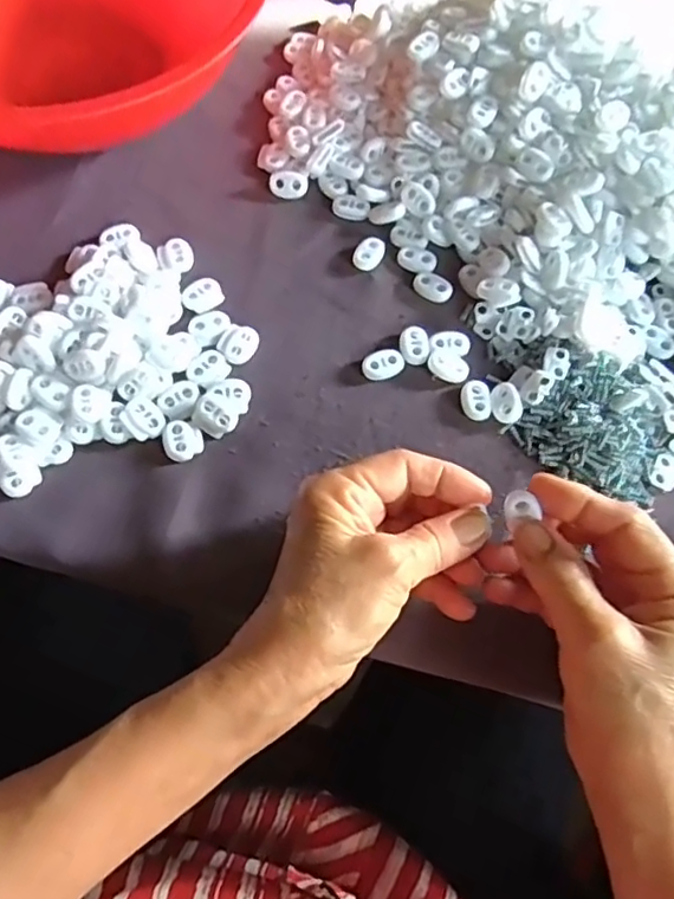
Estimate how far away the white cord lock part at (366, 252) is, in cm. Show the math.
Edge pixels: (369, 237), (369, 272)
Actual size ≈ 2.0 cm
Size in pixels = 272 − 237 = 35 px
Focal length ≈ 690 px
Distance from the camera = focal length × actual size ÷ size in pixels = 690 × 2.0 ÷ 35 = 39.4 cm
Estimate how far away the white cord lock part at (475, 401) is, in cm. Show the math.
Edge pixels: (475, 379), (475, 422)
Actual size ≈ 2.2 cm
Size in pixels = 422 − 379 = 43 px
Distance from the camera = focal length × actual size ÷ size in pixels = 690 × 2.2 ÷ 43 = 35.3 cm
